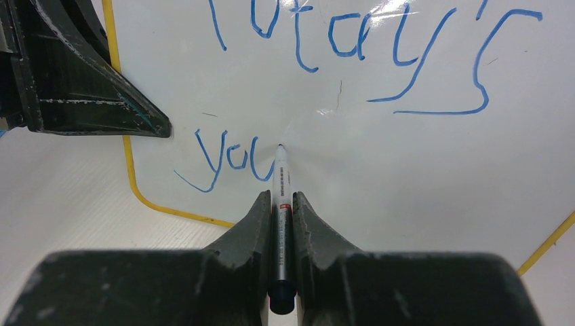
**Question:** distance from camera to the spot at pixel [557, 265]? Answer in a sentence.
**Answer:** The camera is 30.1 cm from the spot at pixel [557, 265].

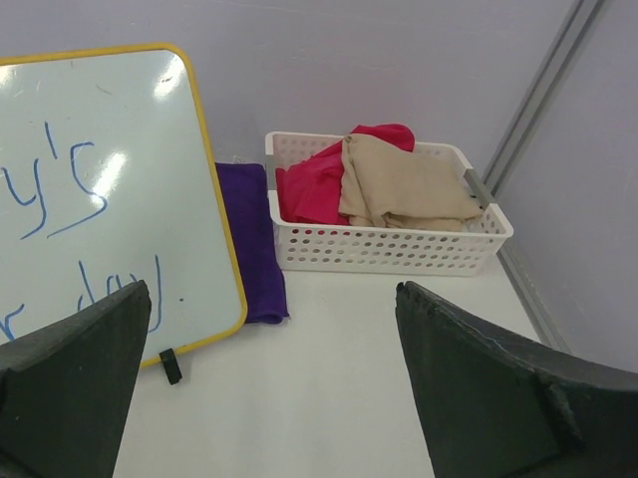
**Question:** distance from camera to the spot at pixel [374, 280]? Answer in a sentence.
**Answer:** The camera is 55.0 cm from the spot at pixel [374, 280].

